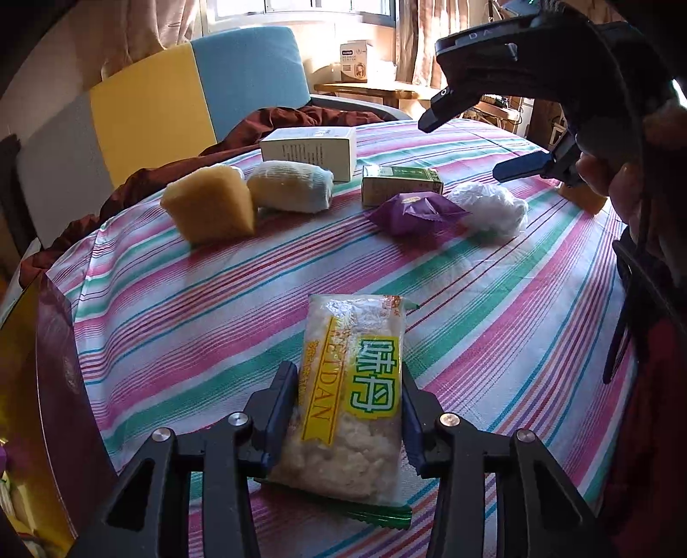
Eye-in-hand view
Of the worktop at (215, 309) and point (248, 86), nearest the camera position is the worktop at (215, 309).
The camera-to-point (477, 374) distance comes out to twelve centimetres.
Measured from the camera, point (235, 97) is sixty-two centimetres away.
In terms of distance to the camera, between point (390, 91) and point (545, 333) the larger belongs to point (390, 91).
